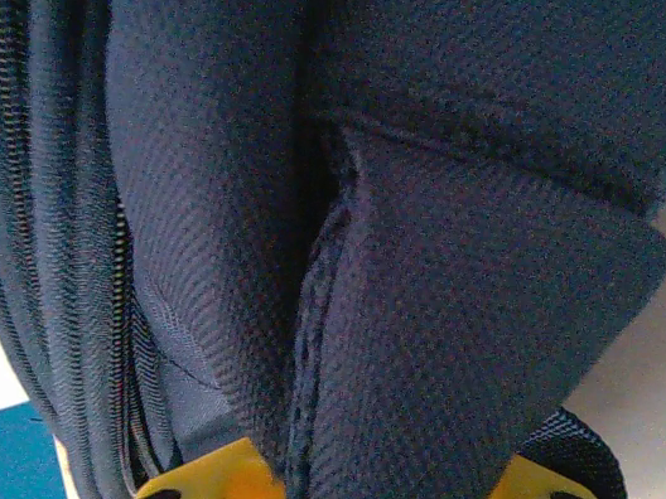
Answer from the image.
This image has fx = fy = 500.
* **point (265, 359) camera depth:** 0.06 metres
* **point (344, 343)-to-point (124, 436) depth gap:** 0.08 metres
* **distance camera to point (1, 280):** 0.11 metres
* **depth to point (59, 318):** 0.11 metres
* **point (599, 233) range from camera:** 0.06 metres
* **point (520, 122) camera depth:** 0.06 metres
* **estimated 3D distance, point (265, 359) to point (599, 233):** 0.05 metres
